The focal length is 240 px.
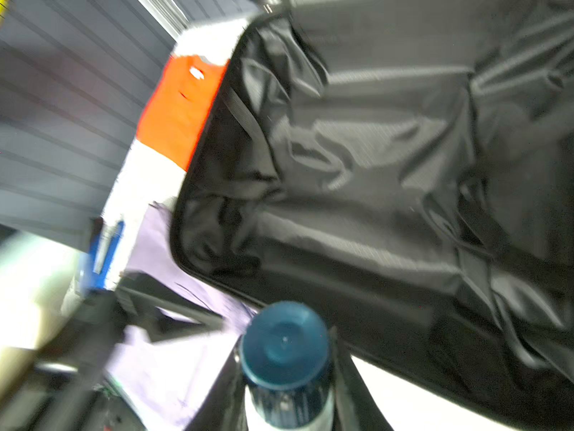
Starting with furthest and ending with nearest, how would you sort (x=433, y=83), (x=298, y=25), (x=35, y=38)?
(x=35, y=38) > (x=298, y=25) > (x=433, y=83)

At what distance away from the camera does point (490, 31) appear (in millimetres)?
236

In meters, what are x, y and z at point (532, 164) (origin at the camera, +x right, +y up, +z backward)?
(0.205, 0.040, -0.195)

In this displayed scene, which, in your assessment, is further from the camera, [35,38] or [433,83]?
[35,38]

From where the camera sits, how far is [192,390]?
32.9 cm

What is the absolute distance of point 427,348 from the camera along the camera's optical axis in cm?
21.8

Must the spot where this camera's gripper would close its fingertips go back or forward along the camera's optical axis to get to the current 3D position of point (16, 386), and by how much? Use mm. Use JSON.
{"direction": "forward", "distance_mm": 39}

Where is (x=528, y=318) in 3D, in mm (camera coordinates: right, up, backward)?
(182, -72, -178)

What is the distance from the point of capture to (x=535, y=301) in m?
0.177

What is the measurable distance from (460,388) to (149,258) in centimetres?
46.7

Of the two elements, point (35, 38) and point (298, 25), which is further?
point (35, 38)

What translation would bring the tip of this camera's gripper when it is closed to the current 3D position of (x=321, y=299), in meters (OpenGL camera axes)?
(0.037, -0.037, -0.171)

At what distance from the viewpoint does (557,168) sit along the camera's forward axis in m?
0.187

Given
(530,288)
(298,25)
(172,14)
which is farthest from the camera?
(172,14)

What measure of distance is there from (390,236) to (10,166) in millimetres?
692

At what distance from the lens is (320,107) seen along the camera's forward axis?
33.3 cm

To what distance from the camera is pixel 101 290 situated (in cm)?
18.4

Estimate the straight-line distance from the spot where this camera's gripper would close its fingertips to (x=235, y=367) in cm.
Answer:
3.0

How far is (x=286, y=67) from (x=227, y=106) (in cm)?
10.2

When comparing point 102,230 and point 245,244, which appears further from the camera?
point 102,230

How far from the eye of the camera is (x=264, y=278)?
11.60 inches

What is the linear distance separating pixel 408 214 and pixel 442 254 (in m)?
0.052

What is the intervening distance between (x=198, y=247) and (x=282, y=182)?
13.7cm

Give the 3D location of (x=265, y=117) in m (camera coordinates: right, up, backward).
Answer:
(-0.031, 0.135, -0.352)

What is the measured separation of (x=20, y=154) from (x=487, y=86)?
769 millimetres

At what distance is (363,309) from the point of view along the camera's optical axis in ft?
0.830

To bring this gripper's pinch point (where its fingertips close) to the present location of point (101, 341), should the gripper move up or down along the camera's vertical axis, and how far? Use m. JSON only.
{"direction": "down", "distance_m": 0.030}
